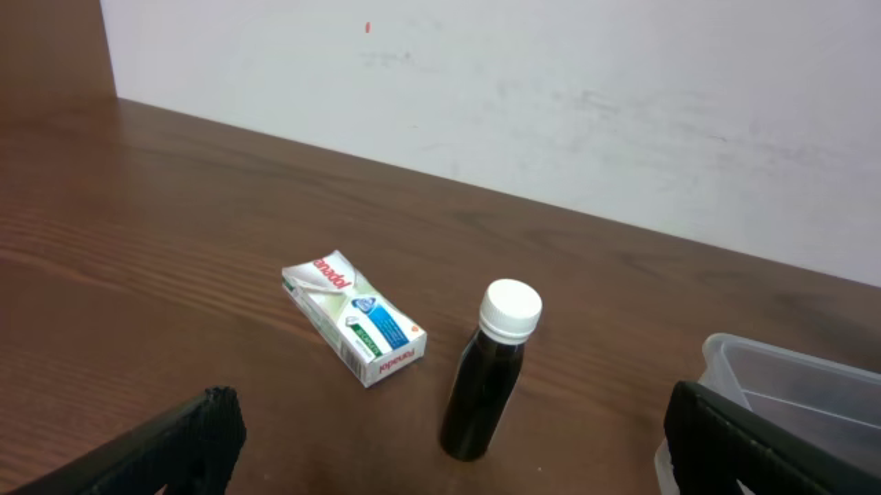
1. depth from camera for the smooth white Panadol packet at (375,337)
11.6 in
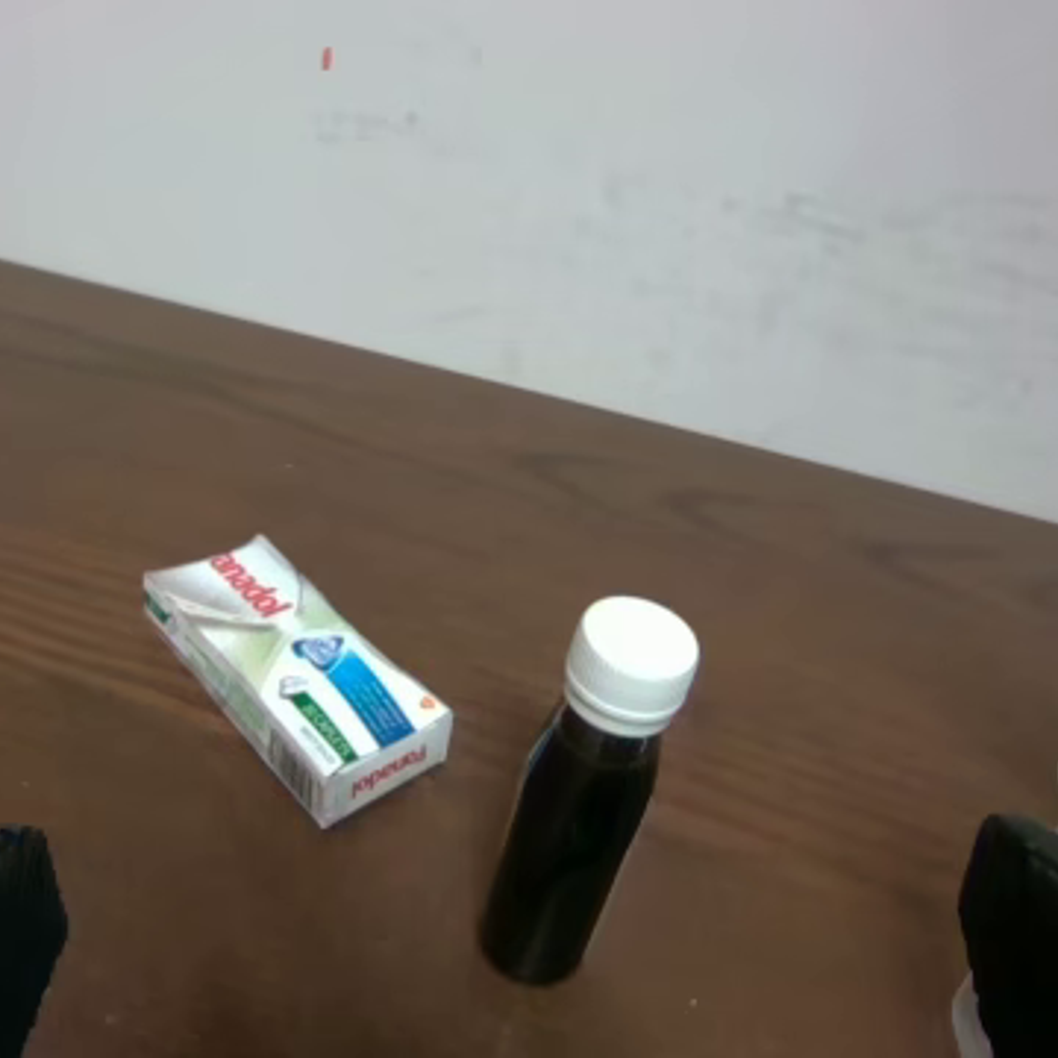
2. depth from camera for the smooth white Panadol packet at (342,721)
11.6 in
